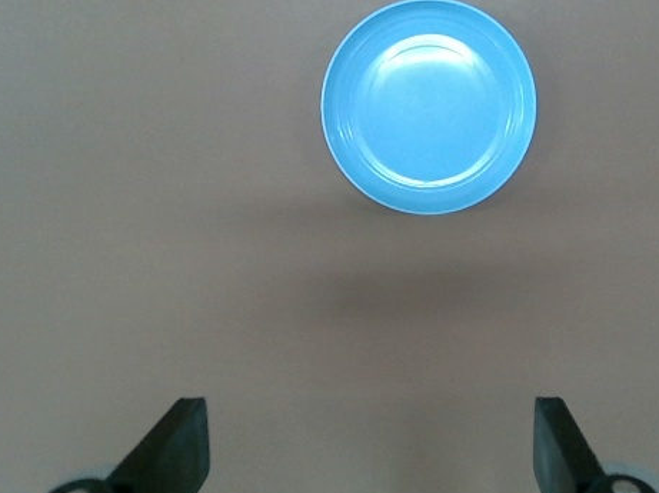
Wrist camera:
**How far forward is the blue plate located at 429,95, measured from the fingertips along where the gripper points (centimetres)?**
about 37.3 cm

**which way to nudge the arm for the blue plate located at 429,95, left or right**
right

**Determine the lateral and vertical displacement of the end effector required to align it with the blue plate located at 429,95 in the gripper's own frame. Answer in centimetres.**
3.0 cm to the right, 13.0 cm up

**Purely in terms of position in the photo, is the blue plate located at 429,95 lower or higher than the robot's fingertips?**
higher

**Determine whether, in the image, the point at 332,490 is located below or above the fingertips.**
below

